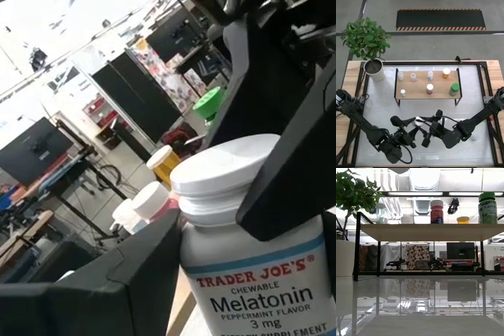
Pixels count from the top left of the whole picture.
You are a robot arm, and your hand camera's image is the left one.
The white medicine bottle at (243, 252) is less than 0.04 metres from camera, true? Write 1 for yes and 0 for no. 0
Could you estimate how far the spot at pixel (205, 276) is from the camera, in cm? 9.0 centimetres
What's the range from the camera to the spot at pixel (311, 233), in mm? 81 millimetres
